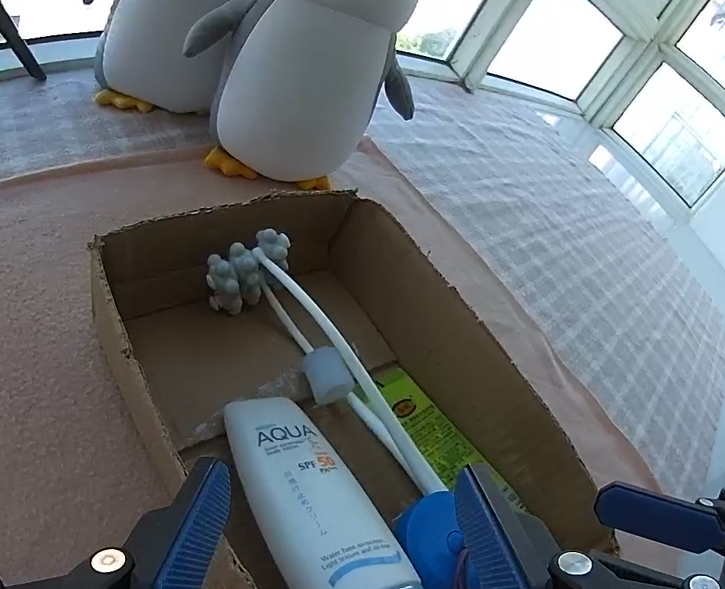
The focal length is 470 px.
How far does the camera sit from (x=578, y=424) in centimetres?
33.8

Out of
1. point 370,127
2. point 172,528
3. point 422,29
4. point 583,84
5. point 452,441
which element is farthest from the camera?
point 583,84

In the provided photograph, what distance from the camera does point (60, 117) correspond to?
0.32m

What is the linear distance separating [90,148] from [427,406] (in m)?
0.31

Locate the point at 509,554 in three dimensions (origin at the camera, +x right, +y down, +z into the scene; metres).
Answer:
(0.029, 0.049, 0.077)

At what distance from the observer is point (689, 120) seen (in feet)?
3.67

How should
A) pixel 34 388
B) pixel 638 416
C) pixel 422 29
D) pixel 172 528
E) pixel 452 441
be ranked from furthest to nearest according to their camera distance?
pixel 422 29
pixel 638 416
pixel 452 441
pixel 34 388
pixel 172 528

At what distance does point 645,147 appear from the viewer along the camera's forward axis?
1.26m

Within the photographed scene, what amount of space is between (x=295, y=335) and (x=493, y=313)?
0.609 feet

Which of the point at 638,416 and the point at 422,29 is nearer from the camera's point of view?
the point at 638,416

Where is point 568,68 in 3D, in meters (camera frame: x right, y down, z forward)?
(0.562, -0.629, 1.105)

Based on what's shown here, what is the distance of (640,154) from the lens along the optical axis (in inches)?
50.10

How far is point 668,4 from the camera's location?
0.96m

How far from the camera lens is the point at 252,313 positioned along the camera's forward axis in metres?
0.27

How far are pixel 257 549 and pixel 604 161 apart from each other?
1.15 meters

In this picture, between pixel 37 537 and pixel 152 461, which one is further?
pixel 152 461

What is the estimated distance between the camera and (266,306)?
27.6 cm

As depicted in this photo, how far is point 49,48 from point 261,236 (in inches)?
14.40

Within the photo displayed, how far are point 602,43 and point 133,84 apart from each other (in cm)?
125.4

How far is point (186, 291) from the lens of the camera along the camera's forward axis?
0.25 m

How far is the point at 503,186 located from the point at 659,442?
356 mm

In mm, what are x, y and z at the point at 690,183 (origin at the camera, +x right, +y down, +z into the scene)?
(1011, -367, 1178)

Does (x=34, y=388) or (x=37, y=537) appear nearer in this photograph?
(x=37, y=537)
